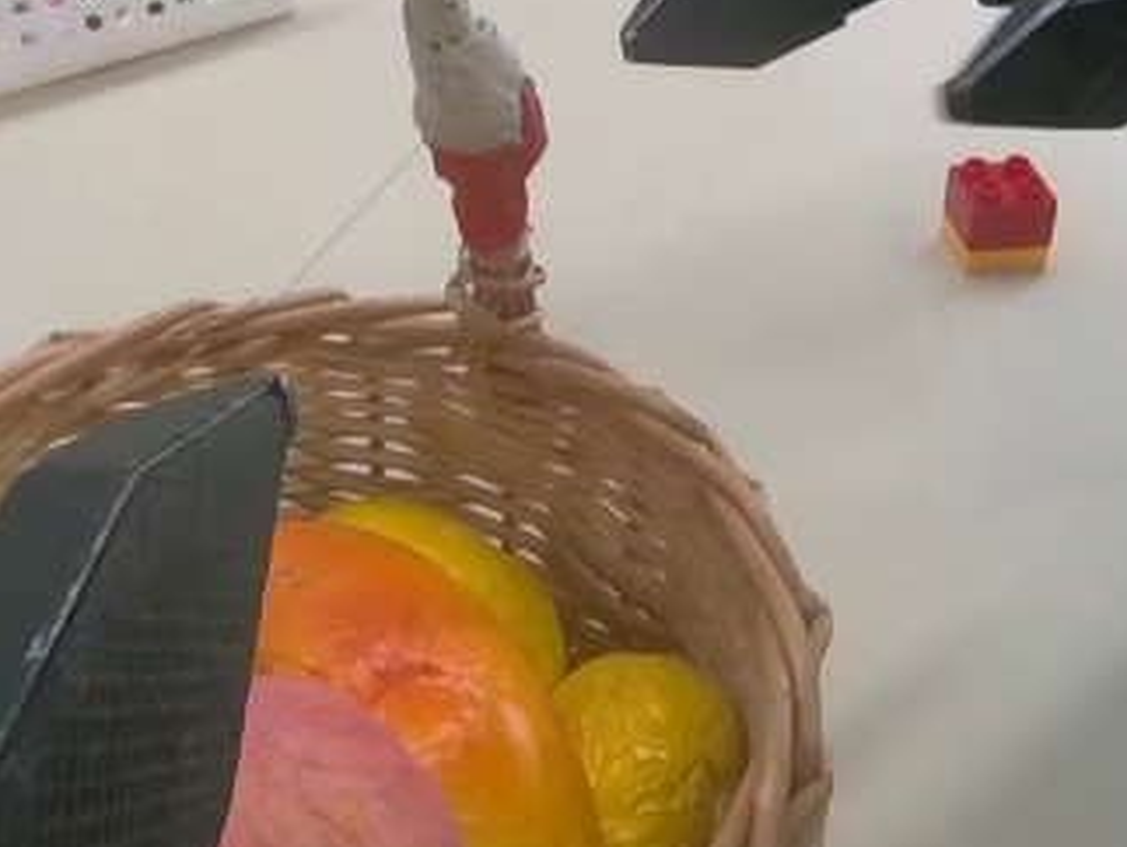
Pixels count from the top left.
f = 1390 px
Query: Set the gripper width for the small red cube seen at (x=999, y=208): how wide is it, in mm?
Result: 40 millimetres.
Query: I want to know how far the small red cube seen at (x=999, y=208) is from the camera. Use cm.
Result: 48.6 centimetres.
